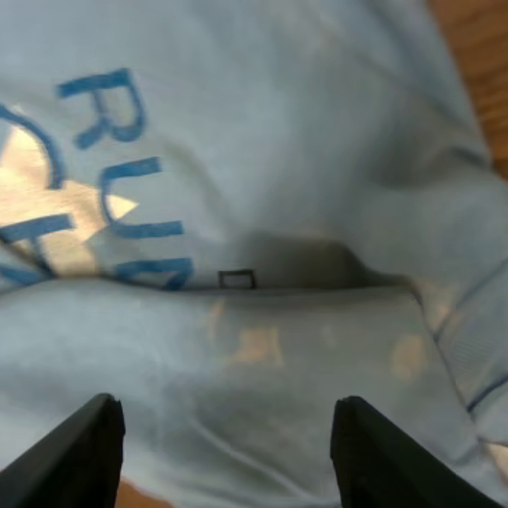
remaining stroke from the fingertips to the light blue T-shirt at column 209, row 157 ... 10 centimetres
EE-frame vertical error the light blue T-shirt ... 3 centimetres up
